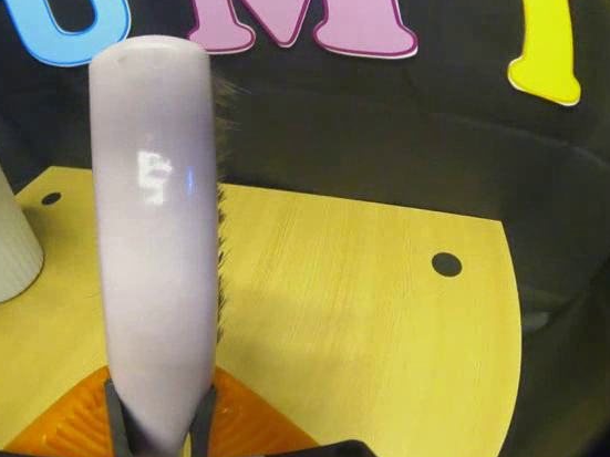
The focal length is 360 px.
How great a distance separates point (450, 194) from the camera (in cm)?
65.5

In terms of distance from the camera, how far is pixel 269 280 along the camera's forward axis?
0.533 metres

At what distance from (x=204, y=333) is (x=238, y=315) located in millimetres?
382

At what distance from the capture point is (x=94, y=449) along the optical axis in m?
0.067

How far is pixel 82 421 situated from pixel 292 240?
0.536 m

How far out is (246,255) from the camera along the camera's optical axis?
22.54 inches

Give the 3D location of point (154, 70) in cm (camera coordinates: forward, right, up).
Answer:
(8.4, -3.8, 5.1)

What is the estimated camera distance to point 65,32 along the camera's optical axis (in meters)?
0.501

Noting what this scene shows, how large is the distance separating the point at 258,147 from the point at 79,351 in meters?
0.523

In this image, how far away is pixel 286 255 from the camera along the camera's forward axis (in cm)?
58.1

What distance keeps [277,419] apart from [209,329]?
0.042 metres

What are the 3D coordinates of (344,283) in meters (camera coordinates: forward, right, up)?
(0.535, 0.065, -0.092)

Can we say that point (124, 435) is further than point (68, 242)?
No

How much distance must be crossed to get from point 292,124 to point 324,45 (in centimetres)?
18.3

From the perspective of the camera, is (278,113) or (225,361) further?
(278,113)

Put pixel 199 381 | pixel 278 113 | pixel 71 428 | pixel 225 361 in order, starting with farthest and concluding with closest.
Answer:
pixel 278 113, pixel 225 361, pixel 199 381, pixel 71 428

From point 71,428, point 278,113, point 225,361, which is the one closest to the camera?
point 71,428

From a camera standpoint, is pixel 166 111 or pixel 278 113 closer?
pixel 166 111

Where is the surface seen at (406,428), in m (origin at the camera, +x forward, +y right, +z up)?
(0.345, 0.151, -0.250)

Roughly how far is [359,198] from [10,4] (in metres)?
0.916

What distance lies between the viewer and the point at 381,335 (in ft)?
1.507

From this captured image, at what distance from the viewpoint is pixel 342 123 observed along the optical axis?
61.3 centimetres

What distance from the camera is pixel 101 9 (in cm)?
46.6
